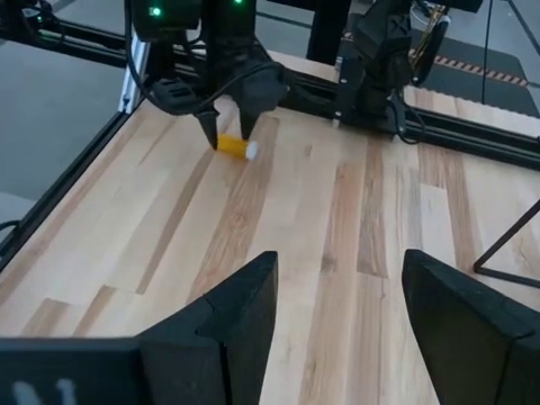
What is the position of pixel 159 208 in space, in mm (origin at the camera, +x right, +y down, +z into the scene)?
(-135, 8, 467)

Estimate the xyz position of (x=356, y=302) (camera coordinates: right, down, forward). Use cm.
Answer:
(9.9, 11.4, 40.8)

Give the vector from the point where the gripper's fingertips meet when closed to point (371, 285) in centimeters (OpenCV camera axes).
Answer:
(10.0, 7.9, 31.6)

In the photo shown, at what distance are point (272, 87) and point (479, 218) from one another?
35.5cm

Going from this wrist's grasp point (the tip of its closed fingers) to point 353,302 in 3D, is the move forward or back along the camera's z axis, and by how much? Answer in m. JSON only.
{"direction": "forward", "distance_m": 0.300}

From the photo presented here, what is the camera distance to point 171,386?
0.145 ft

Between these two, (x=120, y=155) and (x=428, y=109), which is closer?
(x=120, y=155)

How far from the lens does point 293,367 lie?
0.36 m

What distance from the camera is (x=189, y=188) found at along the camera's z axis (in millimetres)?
492

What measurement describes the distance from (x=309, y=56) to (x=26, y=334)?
2.864 ft

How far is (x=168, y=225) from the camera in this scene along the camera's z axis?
45.2 cm

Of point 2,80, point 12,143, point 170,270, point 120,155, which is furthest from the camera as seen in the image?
point 2,80

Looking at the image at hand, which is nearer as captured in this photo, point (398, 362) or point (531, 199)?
point (398, 362)

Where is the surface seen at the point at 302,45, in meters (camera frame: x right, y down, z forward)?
(0.212, -1.015, 2.351)

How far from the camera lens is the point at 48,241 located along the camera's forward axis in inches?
16.68

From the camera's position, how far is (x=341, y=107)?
0.60 m

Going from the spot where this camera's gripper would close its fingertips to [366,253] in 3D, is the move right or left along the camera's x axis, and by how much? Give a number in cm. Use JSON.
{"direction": "right", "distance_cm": 10.0}

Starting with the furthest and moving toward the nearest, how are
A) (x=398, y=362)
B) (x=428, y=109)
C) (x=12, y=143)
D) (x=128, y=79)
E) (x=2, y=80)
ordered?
(x=2, y=80), (x=12, y=143), (x=428, y=109), (x=128, y=79), (x=398, y=362)

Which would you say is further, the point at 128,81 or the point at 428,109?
the point at 428,109

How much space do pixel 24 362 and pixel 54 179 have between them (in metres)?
0.50

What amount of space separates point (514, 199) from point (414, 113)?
223mm

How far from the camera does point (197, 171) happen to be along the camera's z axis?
51.3 centimetres

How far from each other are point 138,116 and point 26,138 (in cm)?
134.9

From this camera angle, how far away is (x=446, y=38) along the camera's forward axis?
285.6 cm

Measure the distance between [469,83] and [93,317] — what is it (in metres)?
2.76

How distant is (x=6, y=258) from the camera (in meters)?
0.40

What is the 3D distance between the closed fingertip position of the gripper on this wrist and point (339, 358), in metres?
0.30
